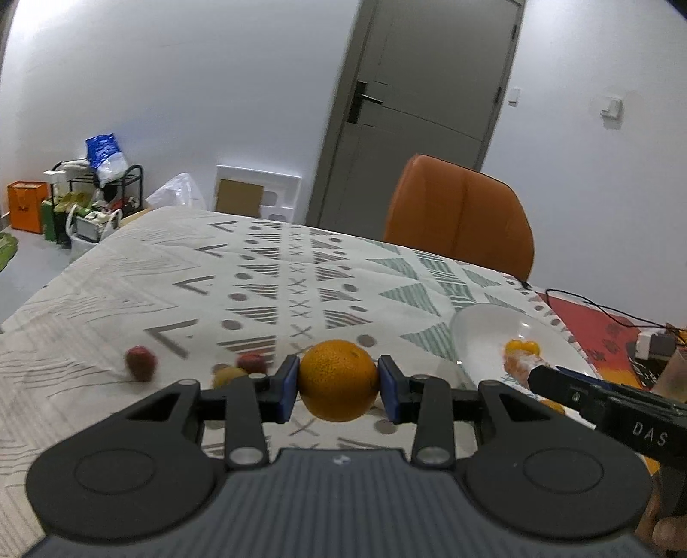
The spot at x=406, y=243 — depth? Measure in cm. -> 71.7
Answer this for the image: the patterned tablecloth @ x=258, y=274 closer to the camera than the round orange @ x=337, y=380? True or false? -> False
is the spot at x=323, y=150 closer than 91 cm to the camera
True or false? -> False
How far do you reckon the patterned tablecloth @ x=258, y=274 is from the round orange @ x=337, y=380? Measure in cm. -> 26.2
